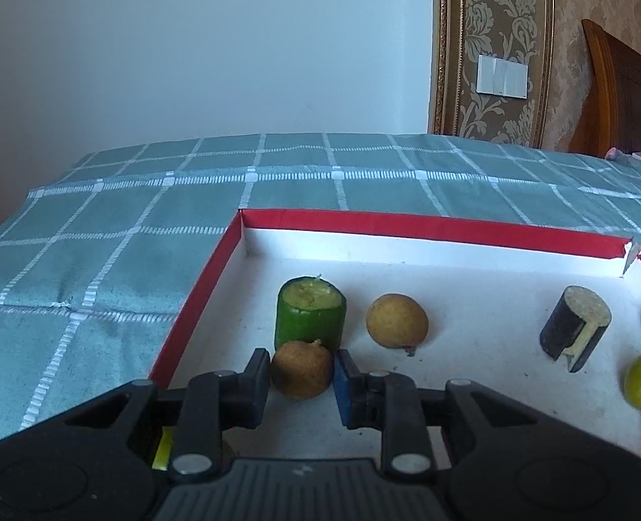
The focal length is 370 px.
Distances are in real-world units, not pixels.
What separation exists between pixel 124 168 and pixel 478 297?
17.15 inches

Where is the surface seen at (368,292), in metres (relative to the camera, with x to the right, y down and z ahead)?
(0.029, 0.019, 0.221)

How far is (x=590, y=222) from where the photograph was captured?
329 mm

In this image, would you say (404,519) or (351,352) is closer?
(404,519)

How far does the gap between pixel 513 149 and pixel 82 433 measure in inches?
24.44

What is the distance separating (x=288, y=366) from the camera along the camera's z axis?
14.7 cm

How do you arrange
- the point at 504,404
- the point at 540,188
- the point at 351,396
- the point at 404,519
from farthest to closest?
the point at 540,188
the point at 351,396
the point at 504,404
the point at 404,519

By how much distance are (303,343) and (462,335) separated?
95 mm

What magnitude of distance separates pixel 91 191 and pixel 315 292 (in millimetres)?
333

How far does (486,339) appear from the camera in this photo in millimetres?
190

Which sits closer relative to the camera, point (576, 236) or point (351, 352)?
point (351, 352)

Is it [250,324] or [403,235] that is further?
[403,235]

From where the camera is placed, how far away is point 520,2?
635 millimetres

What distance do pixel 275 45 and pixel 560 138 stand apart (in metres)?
0.91

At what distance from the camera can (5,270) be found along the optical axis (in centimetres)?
23.6

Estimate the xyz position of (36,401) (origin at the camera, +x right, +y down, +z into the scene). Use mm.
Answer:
(-148, 74, 143)

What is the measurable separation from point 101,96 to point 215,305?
0.62 metres

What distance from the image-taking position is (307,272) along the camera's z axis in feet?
0.78

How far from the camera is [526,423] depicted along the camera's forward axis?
0.07m

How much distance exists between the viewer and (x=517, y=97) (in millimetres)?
765

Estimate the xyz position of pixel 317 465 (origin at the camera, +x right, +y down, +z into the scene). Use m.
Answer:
(0.000, 0.037, 0.061)

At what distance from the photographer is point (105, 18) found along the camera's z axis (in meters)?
0.49

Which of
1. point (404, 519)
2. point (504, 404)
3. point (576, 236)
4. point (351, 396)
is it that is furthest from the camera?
point (576, 236)
